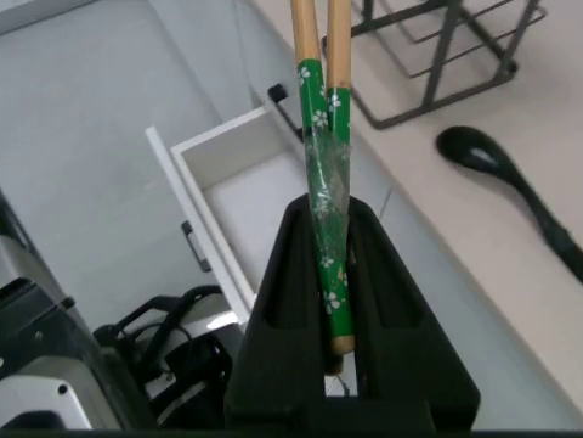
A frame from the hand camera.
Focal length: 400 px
How far are the spot at (497, 393) and the spot at (492, 239) from each other? In cm, please. No need to be exact. -> They're about 21 cm apart.
Of the spot at (579, 366) and the spot at (139, 161), which one is farther from the camera? -> That would be the spot at (139, 161).
Next, the distance between the spot at (384, 157) and the spot at (187, 74). In cm, please. No need to be exact. -> Around 118 cm, point to point.
Tell me the distance from the viewpoint to the spot at (384, 157). In cm, please. No need to be exact. -> Estimated at 32 cm.
If you stretched a string from the spot at (579, 366) straight to the spot at (139, 161), how long would it be? In cm, please. No need to be exact. -> About 124 cm, straight-line.
From this vantage point, how far off is the spot at (497, 393)? In cm, please. No need to be exact. -> Looks like 39 cm.
If I'm looking through this camera, how far away is the spot at (492, 239)? In cm, please. No need to be exact. -> 28 cm from the camera.
